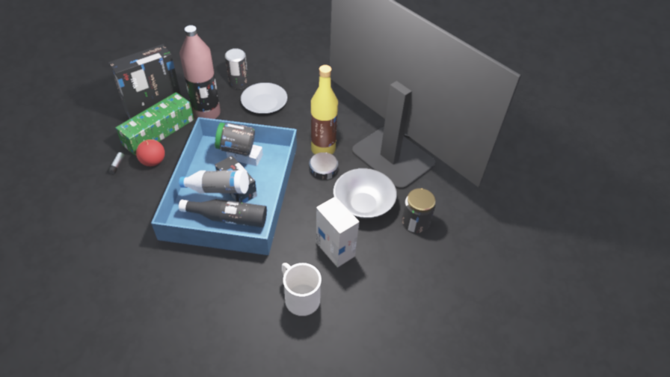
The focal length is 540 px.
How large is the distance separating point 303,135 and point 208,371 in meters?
0.78

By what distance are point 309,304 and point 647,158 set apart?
1174mm

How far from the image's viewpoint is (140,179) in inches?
61.53

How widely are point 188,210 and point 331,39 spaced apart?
64.0 cm

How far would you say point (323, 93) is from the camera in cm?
148.2

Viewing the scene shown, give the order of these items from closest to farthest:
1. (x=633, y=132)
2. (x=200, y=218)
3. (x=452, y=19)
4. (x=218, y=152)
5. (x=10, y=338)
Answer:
(x=10, y=338)
(x=200, y=218)
(x=218, y=152)
(x=633, y=132)
(x=452, y=19)

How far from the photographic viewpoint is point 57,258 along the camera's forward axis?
1385mm

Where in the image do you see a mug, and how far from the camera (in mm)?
[301, 284], 1356 mm

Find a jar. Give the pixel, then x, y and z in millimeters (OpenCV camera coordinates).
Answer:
(235, 138), at (-281, -140, 1521)

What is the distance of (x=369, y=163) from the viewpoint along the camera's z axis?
5.322ft

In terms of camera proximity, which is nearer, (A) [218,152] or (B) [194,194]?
(B) [194,194]

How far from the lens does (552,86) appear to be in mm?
1903

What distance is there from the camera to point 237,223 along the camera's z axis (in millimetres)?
1442

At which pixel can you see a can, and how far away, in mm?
[236,69], 1765 mm

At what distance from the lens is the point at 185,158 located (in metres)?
1.55

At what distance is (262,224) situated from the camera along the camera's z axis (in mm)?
1430

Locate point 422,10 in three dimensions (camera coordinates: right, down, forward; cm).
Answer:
(35.6, -72.2, 218.8)

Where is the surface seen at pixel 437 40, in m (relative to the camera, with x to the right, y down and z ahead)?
(0.241, -0.348, 1.267)

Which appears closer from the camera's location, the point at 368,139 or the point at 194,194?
the point at 194,194

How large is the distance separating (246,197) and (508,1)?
1461 mm
